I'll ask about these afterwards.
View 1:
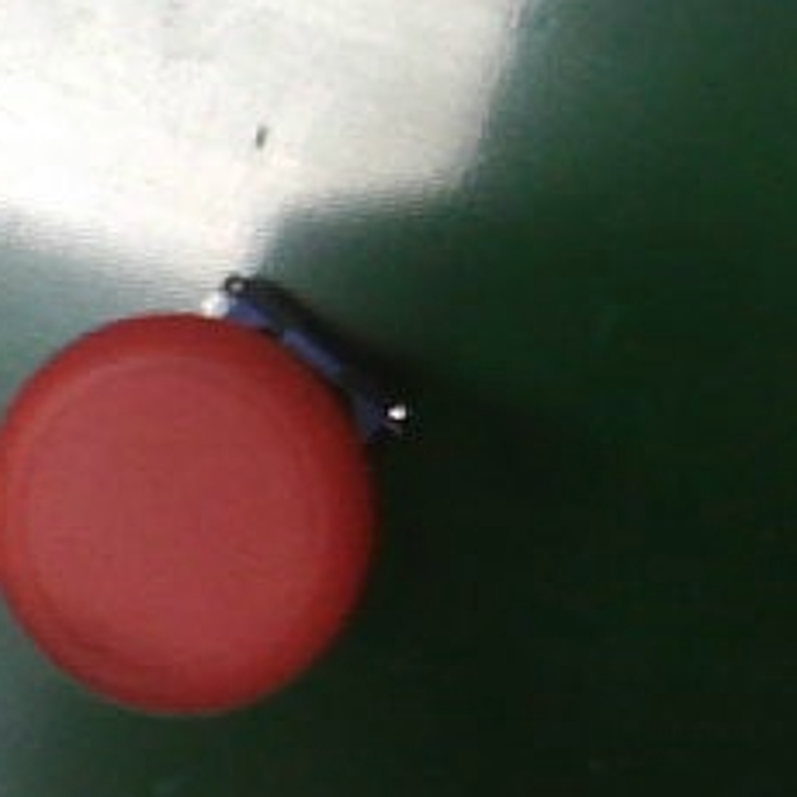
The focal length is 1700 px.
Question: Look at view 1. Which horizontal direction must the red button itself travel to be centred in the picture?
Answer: Right

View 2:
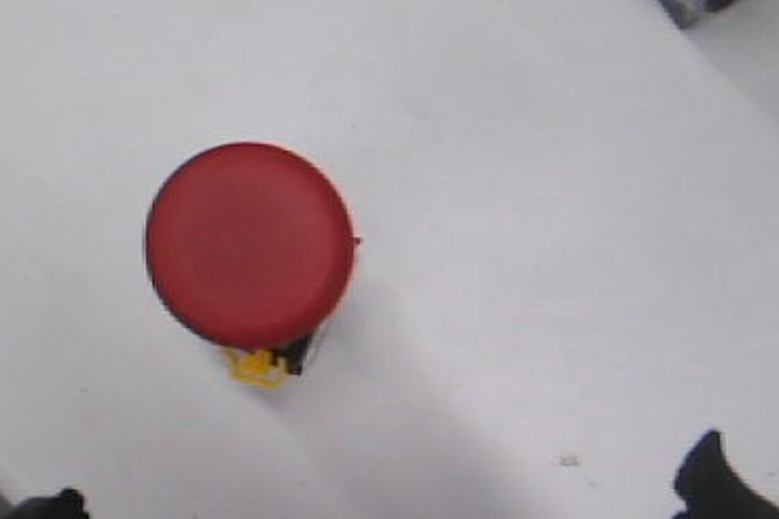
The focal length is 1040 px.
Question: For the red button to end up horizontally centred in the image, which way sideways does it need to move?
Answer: Right

